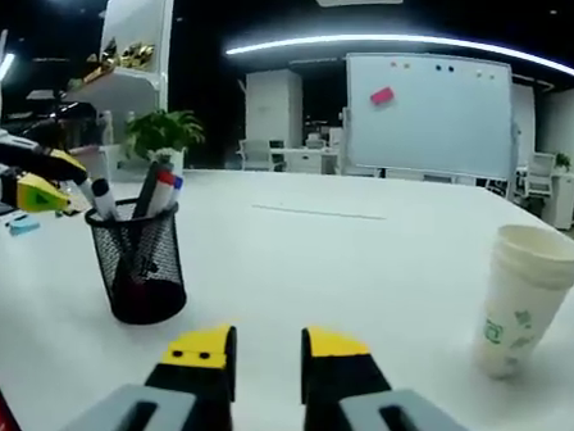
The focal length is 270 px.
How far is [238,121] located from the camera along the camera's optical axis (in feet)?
19.179

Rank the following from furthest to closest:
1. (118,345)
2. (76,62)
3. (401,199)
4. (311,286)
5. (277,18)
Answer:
(277,18), (76,62), (401,199), (311,286), (118,345)

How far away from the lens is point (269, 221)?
513mm

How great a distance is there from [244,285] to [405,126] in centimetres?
120.0

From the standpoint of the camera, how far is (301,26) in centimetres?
329.0

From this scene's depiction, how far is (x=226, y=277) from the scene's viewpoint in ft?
0.985

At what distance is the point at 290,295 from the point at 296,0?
11.583ft

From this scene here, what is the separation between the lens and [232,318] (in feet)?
0.743

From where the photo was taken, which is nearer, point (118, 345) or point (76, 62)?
point (118, 345)

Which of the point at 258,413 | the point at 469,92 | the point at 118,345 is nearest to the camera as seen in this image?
the point at 258,413

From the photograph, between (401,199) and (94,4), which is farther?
(94,4)

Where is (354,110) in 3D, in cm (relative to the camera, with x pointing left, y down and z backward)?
(-34.4, -52.0, -125.7)

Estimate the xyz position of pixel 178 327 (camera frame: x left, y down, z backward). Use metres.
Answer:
(0.092, 0.099, -0.206)

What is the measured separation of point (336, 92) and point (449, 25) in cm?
336.3

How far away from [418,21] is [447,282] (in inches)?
158.22

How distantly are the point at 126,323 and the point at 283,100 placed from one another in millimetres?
6043

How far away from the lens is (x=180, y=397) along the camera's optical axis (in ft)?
0.176

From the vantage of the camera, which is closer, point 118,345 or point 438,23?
point 118,345

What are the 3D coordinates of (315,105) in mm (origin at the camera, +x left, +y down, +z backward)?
(-705, -2577, -5987)

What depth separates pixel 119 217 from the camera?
7.07 inches

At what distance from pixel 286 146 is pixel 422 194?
535.2 cm

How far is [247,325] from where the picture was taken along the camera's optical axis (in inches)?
8.60

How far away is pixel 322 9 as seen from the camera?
274.7 cm
